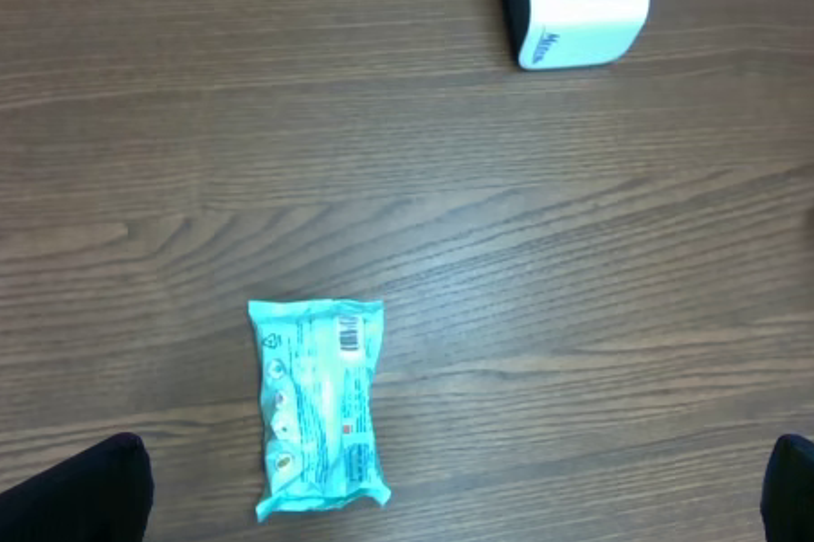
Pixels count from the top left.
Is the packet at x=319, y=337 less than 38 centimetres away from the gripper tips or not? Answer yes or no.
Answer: yes
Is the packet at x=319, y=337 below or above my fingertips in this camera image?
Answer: above
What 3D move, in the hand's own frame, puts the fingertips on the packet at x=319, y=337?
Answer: left: 8.1 centimetres, down: 13.2 centimetres, forward: 23.7 centimetres
